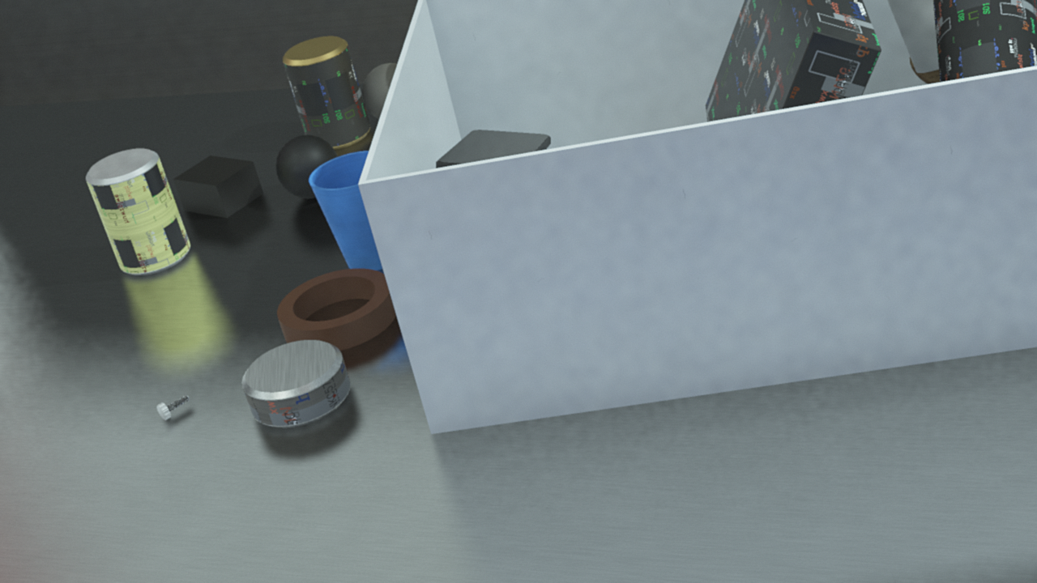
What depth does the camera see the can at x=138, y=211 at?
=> 1.53 m
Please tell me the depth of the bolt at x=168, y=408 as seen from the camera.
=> 1.31 m
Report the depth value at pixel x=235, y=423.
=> 1.29 m
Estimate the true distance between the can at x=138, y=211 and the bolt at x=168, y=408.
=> 0.29 m
